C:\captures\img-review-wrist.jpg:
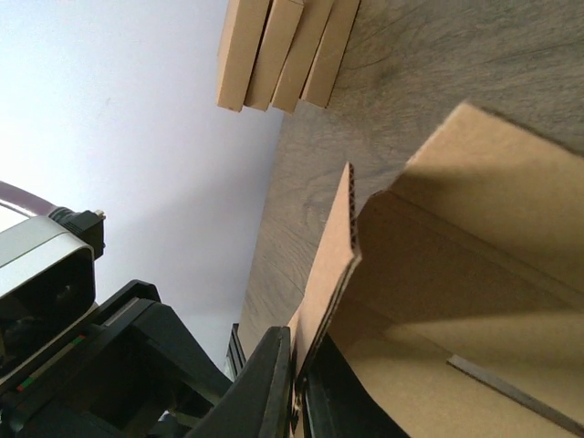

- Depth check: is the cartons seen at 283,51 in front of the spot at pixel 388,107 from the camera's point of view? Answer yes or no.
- No.
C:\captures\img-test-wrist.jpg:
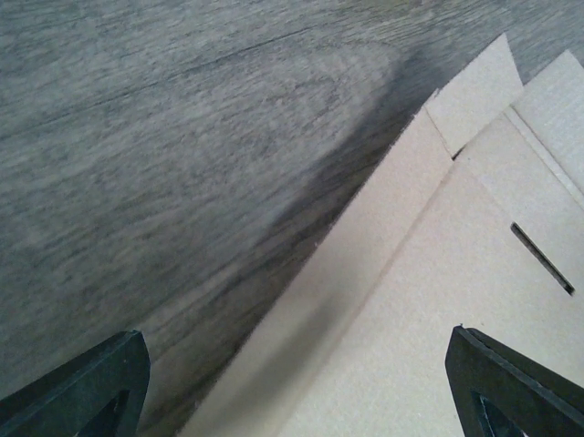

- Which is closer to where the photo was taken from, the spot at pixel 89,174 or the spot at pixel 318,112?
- The spot at pixel 89,174.
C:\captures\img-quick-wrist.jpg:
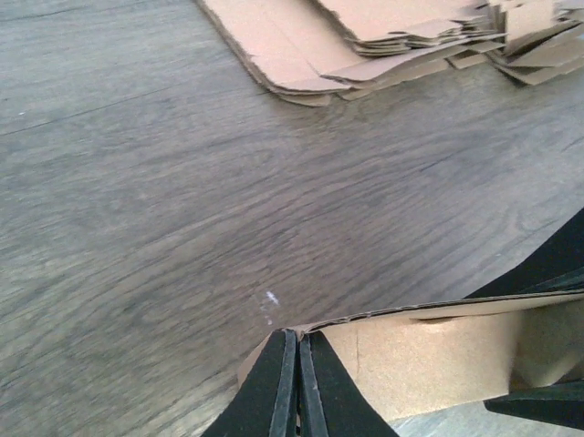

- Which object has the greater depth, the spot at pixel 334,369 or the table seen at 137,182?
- The table seen at 137,182.
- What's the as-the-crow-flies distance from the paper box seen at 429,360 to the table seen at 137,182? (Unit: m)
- 0.244 metres.
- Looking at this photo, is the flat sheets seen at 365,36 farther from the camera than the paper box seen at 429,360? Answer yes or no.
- Yes.
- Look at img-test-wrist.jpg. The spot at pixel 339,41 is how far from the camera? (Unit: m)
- 0.142 metres.
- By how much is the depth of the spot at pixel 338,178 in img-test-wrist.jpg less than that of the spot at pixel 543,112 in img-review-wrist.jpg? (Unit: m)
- 0.036 metres.
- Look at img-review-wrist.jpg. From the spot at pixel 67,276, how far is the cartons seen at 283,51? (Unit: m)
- 0.351 metres.
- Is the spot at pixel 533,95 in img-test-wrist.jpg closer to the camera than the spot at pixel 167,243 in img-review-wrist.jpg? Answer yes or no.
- Yes.
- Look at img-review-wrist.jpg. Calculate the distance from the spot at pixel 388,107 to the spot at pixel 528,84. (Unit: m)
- 0.135 metres.
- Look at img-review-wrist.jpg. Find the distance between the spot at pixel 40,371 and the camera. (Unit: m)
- 0.142 metres.
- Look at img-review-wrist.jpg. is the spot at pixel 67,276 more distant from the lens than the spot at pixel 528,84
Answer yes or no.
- No.
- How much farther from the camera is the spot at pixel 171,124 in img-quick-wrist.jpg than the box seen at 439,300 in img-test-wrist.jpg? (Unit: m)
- 0.165 metres.
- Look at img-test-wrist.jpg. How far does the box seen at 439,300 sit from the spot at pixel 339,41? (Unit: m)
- 0.112 metres.
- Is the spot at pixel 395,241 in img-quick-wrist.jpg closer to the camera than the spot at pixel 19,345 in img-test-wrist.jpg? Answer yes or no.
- No.
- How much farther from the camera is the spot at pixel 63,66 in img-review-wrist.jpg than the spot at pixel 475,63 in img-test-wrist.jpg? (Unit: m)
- 0.457 metres.
